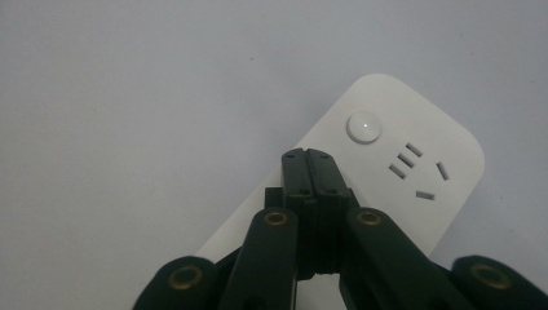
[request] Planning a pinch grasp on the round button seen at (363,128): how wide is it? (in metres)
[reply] Approximately 0.014 m.
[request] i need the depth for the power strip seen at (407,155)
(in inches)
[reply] Approximately 4.6 in.
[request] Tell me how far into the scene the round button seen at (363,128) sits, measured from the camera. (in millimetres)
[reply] Approximately 119 mm.
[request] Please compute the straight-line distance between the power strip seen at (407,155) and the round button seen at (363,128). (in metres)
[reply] Approximately 0.021 m.
